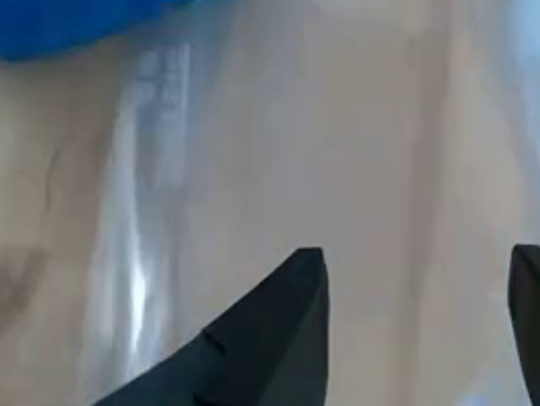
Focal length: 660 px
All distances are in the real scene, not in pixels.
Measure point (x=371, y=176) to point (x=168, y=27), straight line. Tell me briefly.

89 mm or so.

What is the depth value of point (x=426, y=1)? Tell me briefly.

Point (x=426, y=1) sits about 277 mm away.

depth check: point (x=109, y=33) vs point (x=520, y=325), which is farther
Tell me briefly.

The more distant is point (x=109, y=33).

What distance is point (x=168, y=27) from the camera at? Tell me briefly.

224 mm or so.

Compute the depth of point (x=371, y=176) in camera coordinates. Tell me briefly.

About 241 mm.

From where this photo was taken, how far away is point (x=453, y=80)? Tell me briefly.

It's 270 mm away.

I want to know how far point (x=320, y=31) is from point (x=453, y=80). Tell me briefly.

Roughly 64 mm.

